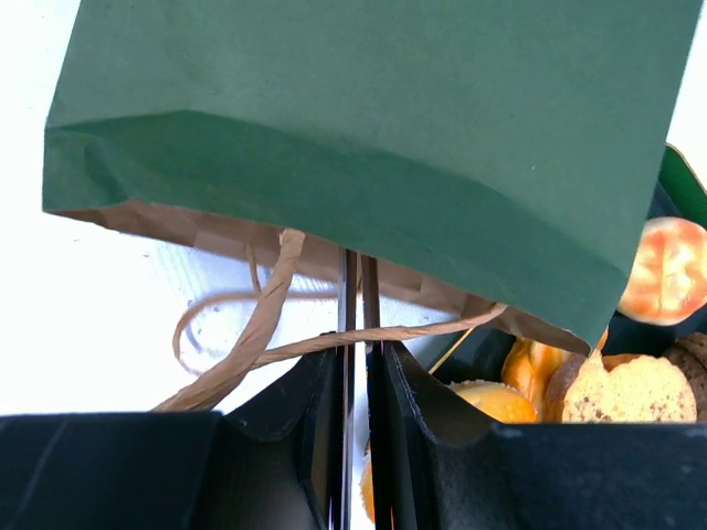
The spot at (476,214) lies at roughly 15.5 centimetres from the camera.
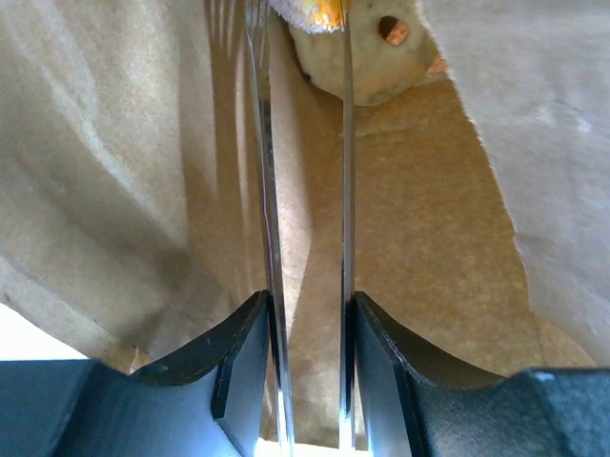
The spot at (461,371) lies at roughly 7.2 centimetres from the camera.
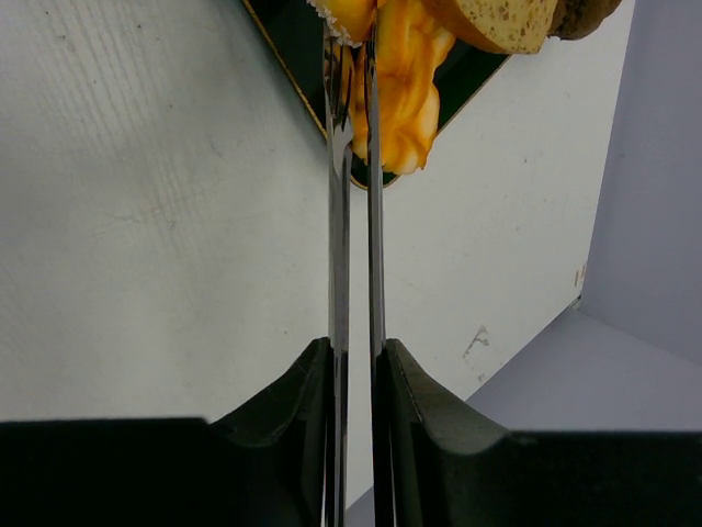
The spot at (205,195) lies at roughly 23.2 centimetres from the camera.
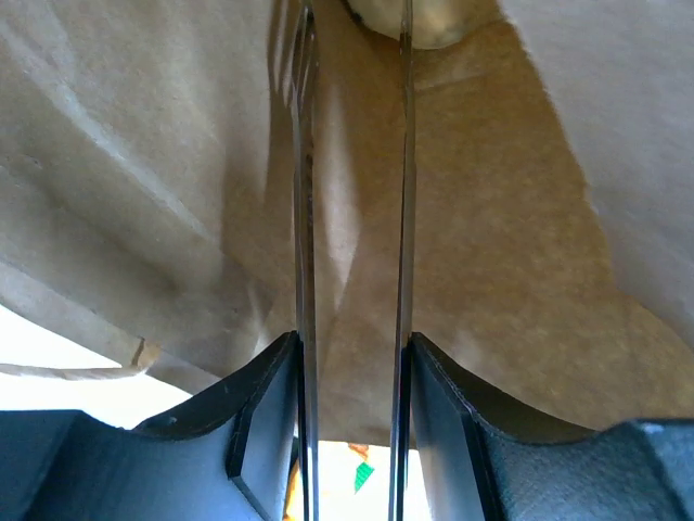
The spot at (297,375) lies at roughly 13.4 centimetres from the camera.
